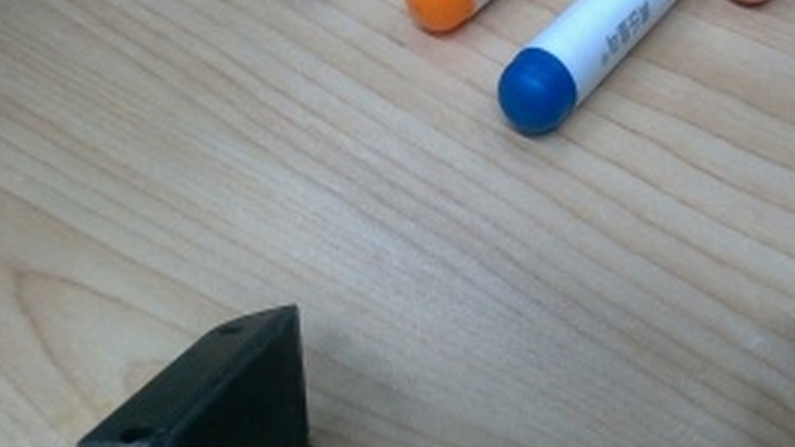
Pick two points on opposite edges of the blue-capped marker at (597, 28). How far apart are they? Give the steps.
Actual size ~ 1.5 cm
Opposite edges: (570, 3), (625, 54)
Apparent size = sqrt((625 - 570)**2 + (54 - 3)**2) = 75 px
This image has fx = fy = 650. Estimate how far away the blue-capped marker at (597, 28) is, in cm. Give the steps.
Distance from the camera = focal length * actual size / apparent size = 650 * 1.5 / 75 = 13.0 cm
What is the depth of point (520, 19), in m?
0.147
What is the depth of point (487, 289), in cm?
11.6
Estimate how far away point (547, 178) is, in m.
0.126
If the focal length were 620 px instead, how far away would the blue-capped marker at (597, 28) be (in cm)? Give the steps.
Distance from the camera = focal length * actual size / apparent size = 620 * 1.5 / 75 = 12.4 cm
